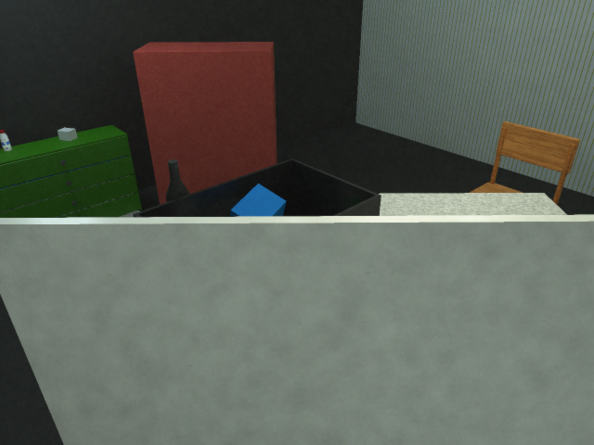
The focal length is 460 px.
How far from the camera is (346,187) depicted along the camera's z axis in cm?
145.2

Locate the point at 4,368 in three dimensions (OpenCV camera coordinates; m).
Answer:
(-1.392, 0.695, 2.165)

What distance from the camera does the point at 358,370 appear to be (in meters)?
0.836

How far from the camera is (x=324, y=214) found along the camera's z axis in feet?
5.188

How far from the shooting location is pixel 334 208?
60.21 inches

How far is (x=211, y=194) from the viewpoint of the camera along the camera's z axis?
142.2 cm

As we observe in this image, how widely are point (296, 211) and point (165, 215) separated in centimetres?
52.6

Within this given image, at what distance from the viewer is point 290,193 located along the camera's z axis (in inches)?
65.75

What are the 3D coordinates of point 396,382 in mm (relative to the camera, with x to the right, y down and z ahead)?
(187, 300, 852)

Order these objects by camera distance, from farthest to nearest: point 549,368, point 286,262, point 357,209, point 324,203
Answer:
point 324,203
point 357,209
point 549,368
point 286,262

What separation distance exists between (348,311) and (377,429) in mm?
322

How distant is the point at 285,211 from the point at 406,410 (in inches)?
36.62

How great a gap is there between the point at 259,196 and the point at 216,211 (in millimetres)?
160

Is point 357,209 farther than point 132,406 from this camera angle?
Yes

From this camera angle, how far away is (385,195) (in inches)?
73.14

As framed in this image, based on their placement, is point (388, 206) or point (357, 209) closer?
point (357, 209)

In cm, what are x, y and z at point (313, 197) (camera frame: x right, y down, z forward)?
(5.7, -8.9, 159.3)

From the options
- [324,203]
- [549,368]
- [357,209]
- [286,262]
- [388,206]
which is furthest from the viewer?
[388,206]

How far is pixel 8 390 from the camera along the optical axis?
2053 millimetres

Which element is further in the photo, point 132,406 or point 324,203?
point 324,203

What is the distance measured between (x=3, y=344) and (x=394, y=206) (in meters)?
2.054

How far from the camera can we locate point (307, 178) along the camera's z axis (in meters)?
1.581

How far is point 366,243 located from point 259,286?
18.6 centimetres
